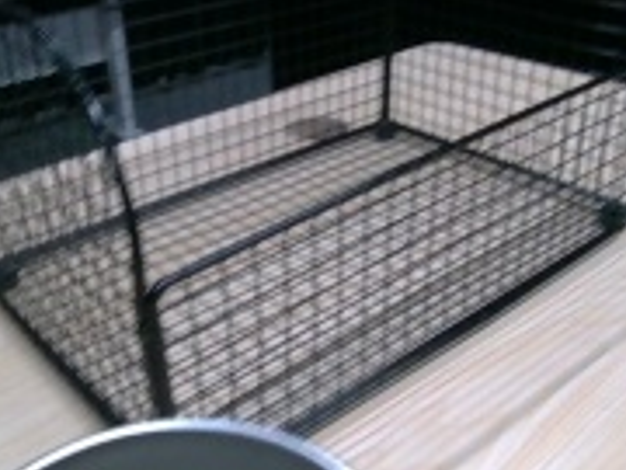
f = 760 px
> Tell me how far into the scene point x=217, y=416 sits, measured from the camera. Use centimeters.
Roughly 31.3 centimeters.
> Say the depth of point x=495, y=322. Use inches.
Maybe 14.8 inches.
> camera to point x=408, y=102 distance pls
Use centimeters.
Roughly 64.8 centimeters from the viewpoint.
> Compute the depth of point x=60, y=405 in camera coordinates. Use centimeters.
That's 31.8 centimeters.
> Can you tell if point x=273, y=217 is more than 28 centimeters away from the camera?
yes
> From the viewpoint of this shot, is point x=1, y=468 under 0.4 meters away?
yes
